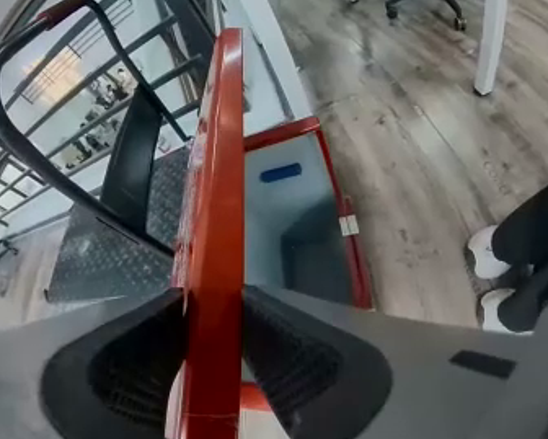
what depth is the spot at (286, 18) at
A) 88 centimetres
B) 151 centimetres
B
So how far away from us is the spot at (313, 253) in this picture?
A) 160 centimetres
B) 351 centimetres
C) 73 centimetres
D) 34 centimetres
C
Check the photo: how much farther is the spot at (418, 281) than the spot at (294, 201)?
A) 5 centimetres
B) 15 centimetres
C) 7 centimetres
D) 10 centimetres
B
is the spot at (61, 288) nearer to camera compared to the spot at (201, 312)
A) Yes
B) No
B
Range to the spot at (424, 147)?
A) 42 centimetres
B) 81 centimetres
B
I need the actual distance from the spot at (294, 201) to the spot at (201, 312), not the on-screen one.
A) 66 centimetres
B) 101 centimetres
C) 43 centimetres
C
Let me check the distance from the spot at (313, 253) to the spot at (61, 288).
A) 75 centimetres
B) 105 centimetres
B
